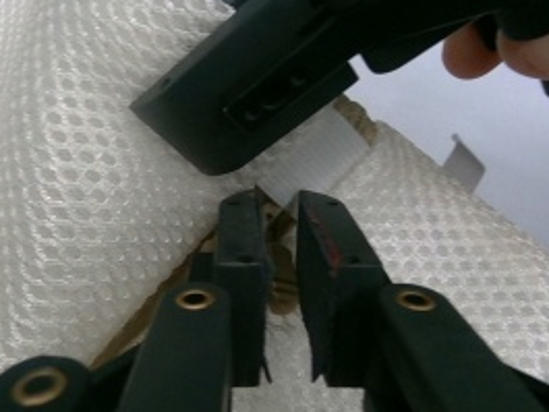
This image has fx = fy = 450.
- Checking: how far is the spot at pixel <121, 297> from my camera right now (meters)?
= 0.130
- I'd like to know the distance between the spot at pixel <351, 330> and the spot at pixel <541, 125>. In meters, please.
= 0.243
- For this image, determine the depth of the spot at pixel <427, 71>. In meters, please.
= 0.263
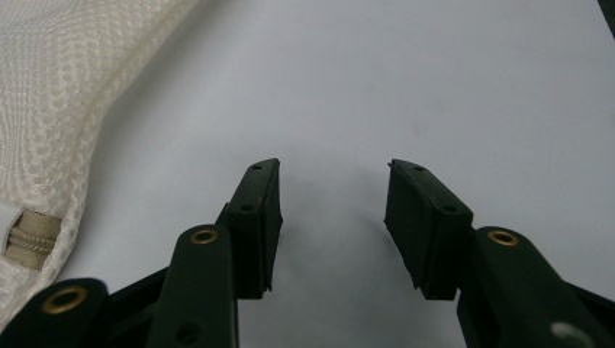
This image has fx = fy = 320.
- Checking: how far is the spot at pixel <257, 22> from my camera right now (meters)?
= 0.182
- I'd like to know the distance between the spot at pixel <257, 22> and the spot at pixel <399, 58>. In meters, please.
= 0.084
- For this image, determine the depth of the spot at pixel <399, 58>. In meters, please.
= 0.168
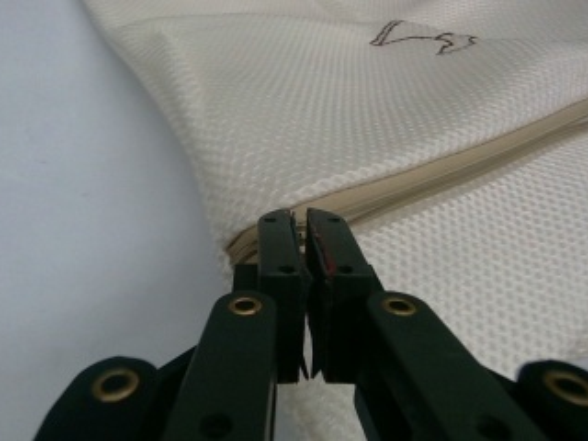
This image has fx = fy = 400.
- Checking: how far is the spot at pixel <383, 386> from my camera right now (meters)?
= 0.069
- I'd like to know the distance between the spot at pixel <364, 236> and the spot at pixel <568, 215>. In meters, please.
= 0.107
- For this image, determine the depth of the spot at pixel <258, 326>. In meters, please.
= 0.067
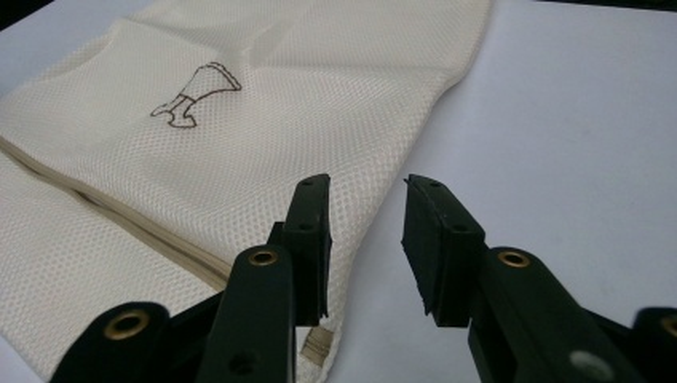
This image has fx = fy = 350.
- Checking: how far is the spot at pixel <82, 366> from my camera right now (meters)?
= 0.051
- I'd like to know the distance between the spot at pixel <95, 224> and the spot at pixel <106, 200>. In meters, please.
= 0.018
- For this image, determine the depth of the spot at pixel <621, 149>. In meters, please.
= 0.224
